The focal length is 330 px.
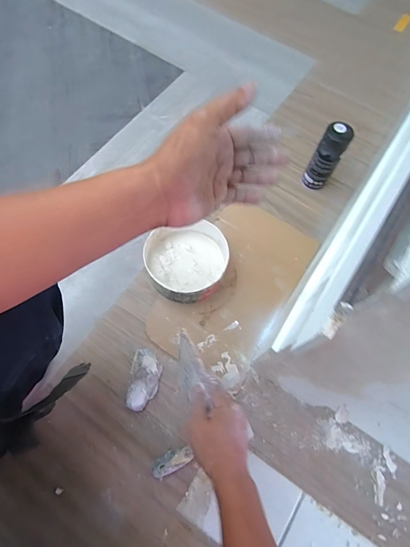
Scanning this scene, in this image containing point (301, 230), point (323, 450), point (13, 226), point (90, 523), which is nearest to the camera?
point (13, 226)

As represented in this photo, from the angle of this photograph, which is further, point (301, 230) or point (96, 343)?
point (301, 230)

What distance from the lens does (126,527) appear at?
1.850ft

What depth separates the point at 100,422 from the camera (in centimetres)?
61.7

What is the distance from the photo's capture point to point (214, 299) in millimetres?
720

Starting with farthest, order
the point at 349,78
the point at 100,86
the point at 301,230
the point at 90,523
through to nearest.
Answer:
1. the point at 349,78
2. the point at 100,86
3. the point at 301,230
4. the point at 90,523

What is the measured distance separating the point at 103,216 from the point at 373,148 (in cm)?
90.3

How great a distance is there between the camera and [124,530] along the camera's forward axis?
562 millimetres

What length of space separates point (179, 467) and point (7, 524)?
0.967ft

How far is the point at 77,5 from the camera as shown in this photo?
3.672 feet

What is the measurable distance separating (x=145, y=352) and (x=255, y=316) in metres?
0.24

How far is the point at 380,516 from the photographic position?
581 mm

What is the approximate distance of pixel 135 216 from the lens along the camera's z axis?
11.36 inches

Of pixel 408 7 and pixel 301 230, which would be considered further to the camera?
pixel 408 7

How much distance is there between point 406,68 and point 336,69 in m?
0.22

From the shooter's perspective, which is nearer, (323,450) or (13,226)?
(13,226)

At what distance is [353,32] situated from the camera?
1096mm

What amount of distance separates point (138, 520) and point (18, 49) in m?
1.21

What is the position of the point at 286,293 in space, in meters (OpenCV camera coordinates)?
(0.179, 0.043, 0.727)

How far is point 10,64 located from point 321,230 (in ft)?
3.20

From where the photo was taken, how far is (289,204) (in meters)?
0.81

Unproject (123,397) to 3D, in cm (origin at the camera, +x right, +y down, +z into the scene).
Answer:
(-15.8, 24.1, 64.3)

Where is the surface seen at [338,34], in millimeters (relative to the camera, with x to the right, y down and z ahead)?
(443, -796, 1103)
